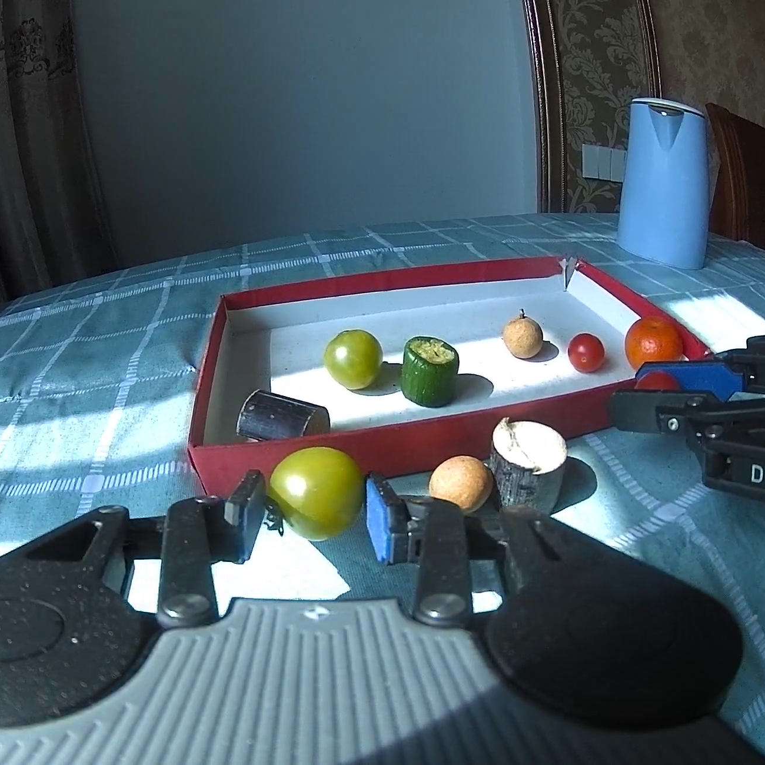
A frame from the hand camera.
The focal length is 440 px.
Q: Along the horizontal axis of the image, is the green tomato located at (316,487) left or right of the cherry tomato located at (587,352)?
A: Left.
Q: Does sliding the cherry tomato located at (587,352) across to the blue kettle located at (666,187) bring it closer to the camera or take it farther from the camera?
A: Farther.
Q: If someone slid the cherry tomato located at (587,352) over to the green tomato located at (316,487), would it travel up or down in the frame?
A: Down.
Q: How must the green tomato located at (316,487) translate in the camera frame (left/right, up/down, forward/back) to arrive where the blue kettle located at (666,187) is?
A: Right 18.1 inches, then up 11.2 inches, then forward 10.3 inches.
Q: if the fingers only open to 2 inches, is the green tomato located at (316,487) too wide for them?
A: No.
